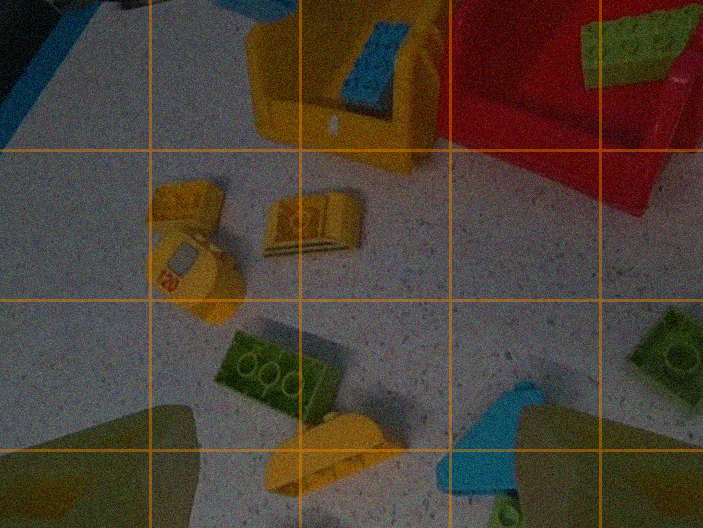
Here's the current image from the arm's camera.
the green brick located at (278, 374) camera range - 31.8 centimeters
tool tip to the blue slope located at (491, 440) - 17.9 centimeters
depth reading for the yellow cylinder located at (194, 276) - 36.2 centimeters
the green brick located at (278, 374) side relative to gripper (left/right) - Left
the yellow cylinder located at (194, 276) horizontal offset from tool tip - Left 9.3 centimeters
